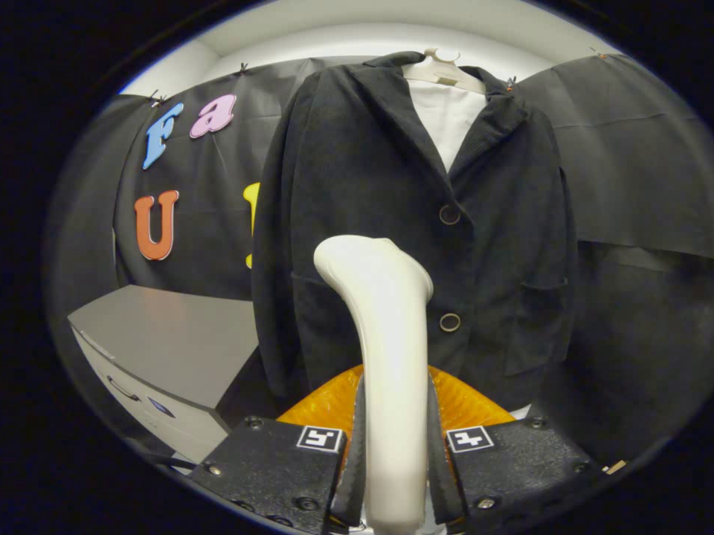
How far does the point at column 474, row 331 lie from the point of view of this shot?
About 237 millimeters

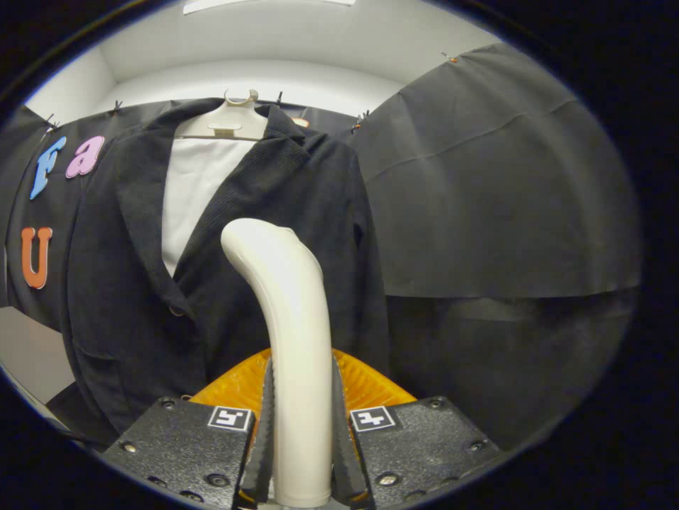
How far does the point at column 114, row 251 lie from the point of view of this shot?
About 132 millimeters

